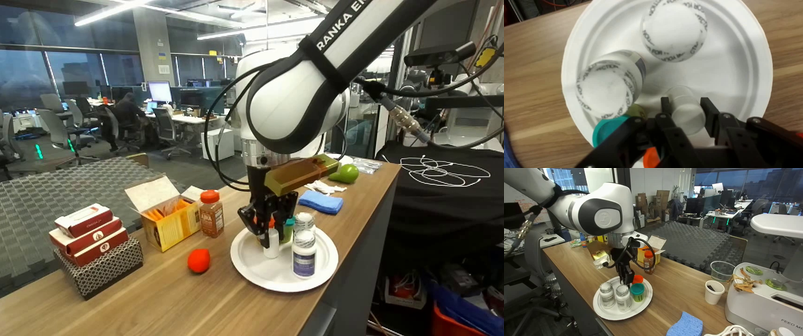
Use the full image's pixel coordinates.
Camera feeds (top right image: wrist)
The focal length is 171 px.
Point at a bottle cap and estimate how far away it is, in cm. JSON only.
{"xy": [672, 27], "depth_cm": 10.2}
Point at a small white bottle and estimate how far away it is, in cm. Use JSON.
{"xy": [687, 111], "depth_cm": 14.7}
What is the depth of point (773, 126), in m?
0.112
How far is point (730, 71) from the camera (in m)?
0.191
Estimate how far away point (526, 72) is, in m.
0.199
